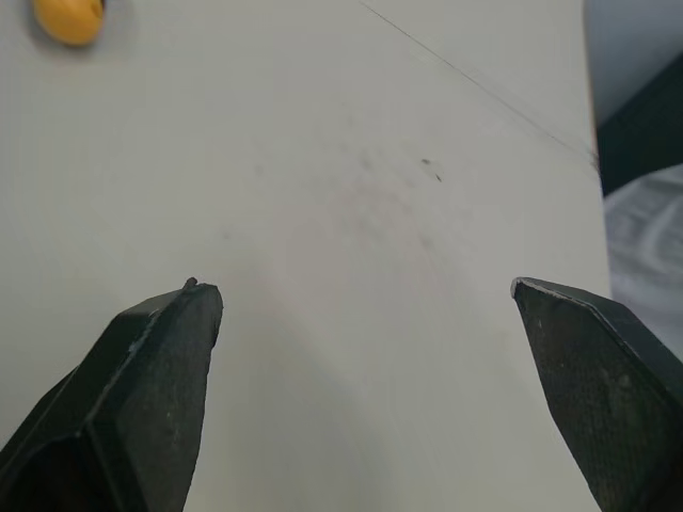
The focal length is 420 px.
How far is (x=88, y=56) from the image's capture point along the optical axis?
17.5 centimetres

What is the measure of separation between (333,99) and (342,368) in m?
0.153

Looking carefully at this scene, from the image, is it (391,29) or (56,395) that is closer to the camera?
(56,395)

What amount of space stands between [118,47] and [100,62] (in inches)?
0.55

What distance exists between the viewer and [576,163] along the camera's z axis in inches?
12.64

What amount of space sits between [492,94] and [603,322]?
296 mm

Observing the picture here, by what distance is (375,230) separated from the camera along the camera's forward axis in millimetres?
193

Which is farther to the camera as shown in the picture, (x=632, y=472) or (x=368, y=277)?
(x=368, y=277)

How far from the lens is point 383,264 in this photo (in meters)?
0.184

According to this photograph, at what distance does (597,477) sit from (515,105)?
0.318m

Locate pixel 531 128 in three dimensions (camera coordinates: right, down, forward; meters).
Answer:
(0.150, -0.098, 0.319)

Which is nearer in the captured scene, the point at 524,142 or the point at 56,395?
the point at 56,395

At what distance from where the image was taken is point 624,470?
6.3 centimetres

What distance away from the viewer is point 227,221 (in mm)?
160

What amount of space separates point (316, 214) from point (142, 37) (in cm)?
11.7

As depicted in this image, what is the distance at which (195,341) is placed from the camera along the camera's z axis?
0.084m

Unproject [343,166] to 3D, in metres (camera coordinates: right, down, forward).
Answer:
(0.003, -0.044, 0.207)

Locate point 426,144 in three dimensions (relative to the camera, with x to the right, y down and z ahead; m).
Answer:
(0.052, -0.066, 0.246)

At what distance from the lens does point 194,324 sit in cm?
8.4

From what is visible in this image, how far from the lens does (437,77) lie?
29.7cm

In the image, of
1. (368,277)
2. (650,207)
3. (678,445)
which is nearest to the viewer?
(678,445)

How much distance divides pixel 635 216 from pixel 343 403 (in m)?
0.502

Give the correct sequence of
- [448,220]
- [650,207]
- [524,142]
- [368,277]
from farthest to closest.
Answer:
[650,207]
[524,142]
[448,220]
[368,277]
